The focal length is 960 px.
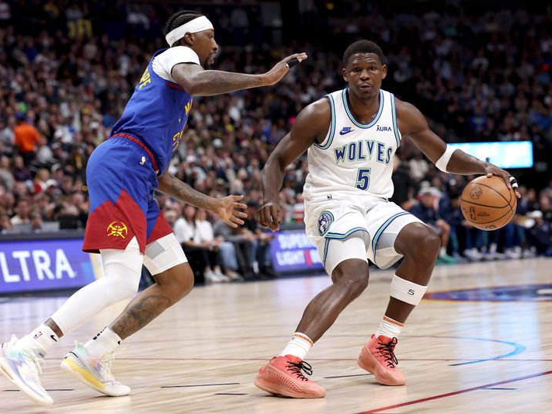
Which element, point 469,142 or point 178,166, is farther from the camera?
point 469,142

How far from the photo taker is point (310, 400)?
190 inches

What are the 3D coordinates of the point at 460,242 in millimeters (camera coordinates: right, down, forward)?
(4177, 811, 21882)

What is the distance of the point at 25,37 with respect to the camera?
71.2ft

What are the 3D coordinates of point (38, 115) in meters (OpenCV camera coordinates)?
(-4.62, -1.78, 18.69)

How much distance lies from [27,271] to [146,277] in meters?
2.19

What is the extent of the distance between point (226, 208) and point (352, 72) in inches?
44.6

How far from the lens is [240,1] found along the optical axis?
98.2 feet

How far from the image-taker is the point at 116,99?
2065 cm

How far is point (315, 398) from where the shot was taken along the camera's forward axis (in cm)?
487

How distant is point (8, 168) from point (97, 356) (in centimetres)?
1178

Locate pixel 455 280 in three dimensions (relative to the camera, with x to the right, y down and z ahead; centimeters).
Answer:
(278, 113, 1492)

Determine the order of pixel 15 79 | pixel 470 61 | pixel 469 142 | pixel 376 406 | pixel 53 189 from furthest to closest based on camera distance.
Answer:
pixel 470 61 > pixel 469 142 > pixel 15 79 > pixel 53 189 > pixel 376 406

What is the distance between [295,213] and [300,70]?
375 inches

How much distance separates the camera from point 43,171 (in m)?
16.4

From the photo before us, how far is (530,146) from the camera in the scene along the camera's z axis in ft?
89.3

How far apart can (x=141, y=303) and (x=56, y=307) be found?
6.72 metres

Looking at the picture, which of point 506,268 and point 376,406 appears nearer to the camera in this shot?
point 376,406

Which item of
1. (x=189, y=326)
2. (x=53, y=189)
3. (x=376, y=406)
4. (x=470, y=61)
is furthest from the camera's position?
(x=470, y=61)

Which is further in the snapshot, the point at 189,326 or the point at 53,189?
the point at 53,189

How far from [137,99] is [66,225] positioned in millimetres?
10067

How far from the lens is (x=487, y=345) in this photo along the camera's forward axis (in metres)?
6.90

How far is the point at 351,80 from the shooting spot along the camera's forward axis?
5.61 m
